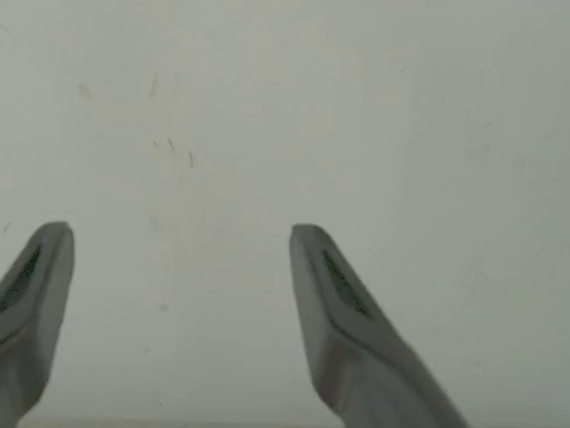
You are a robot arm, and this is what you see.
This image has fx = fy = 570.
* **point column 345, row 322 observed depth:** 86 mm
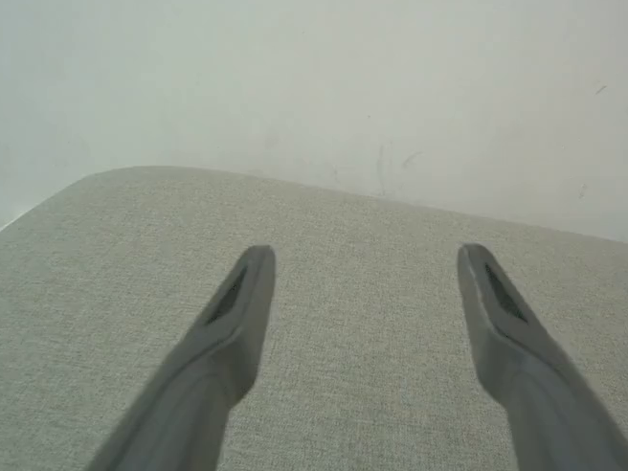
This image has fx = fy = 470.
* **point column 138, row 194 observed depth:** 444 mm
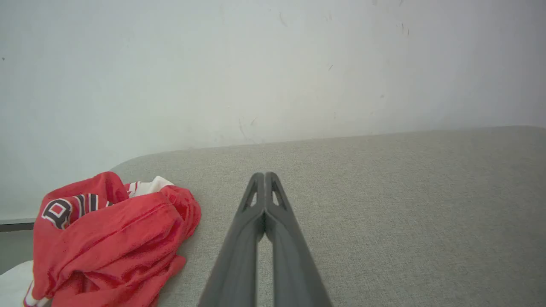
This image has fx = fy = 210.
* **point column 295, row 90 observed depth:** 545 mm
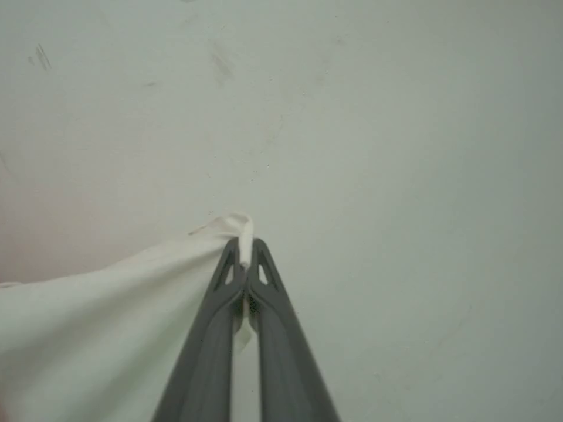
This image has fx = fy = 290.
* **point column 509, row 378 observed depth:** 286 mm
